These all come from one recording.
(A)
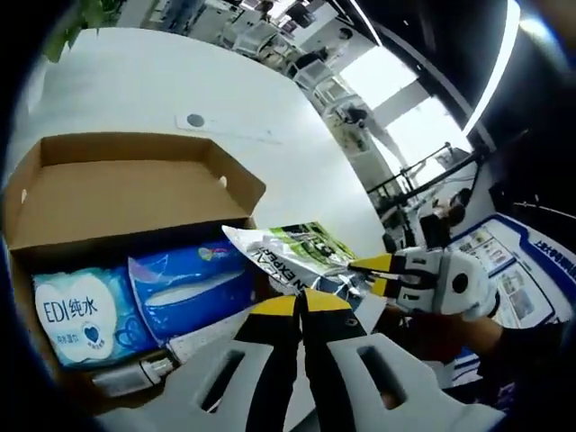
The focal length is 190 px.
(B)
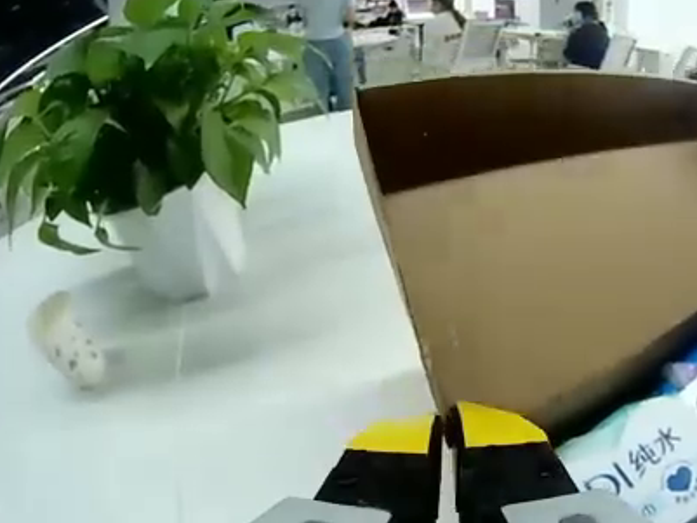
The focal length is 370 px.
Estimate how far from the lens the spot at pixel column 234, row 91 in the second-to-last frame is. Around 46.9 cm.
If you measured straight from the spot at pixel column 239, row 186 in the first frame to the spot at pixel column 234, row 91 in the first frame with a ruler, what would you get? Around 42.2 cm.
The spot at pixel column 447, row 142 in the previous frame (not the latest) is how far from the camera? Around 142.1 cm.
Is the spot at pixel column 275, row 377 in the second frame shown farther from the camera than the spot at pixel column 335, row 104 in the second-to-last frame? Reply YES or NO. NO.
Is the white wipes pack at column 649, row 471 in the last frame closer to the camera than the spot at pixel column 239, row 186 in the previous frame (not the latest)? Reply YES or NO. YES.
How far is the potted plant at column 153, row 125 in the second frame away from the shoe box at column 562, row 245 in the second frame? Around 30.6 cm.
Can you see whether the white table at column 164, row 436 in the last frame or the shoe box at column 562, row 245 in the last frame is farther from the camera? The white table.
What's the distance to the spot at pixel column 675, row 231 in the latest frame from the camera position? Around 17.1 cm.
